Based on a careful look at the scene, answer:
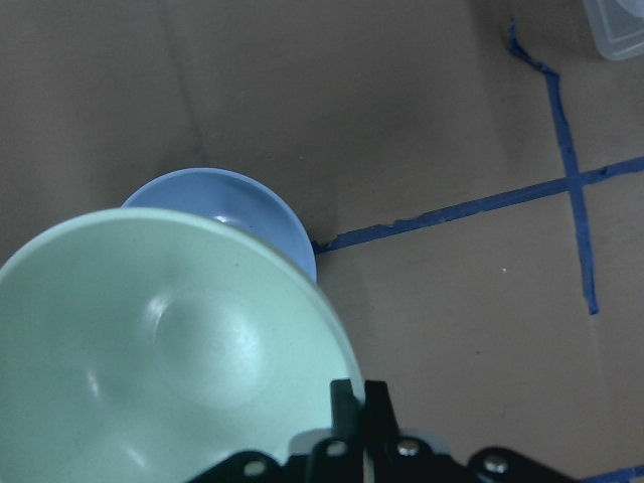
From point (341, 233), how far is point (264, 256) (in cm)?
18.6

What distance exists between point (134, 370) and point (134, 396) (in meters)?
0.01

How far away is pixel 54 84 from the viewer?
0.32m

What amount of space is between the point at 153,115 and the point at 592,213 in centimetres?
32.0

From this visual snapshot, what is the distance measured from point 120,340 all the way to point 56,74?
0.737 ft

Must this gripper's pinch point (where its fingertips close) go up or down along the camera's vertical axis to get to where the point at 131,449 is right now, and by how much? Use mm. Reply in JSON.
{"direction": "down", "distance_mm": 29}

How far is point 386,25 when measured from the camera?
1.038ft

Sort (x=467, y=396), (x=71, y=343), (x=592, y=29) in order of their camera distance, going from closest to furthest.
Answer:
(x=71, y=343) → (x=592, y=29) → (x=467, y=396)

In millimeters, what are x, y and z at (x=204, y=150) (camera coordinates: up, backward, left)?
(62, -329, 87)

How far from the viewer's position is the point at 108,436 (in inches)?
7.61

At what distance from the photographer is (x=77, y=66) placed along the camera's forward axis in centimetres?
32.1

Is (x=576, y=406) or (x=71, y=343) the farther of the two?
(x=576, y=406)

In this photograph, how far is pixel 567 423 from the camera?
35.9cm

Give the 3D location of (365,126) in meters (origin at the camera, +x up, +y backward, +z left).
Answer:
(0.079, -0.326, -0.026)

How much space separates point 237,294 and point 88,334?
0.06 meters

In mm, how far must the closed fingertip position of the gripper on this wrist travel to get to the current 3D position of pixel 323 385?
25

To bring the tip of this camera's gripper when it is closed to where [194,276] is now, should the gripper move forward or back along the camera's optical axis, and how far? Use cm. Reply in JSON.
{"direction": "forward", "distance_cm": 2.9}

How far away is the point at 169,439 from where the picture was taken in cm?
20.2

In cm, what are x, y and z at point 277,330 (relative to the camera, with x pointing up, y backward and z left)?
(-3.8, -19.2, 2.1)

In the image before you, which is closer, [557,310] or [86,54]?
[86,54]

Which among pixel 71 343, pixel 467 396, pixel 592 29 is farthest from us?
pixel 467 396

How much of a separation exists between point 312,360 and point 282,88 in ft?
0.68

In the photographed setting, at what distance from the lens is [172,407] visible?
8.10 inches

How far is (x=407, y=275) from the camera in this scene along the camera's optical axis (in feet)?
1.12

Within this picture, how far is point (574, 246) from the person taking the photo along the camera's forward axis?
13.32 inches

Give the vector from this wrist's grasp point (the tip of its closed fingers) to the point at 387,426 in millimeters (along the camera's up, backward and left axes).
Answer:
(9, 33, -5)

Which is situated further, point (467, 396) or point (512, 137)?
point (467, 396)
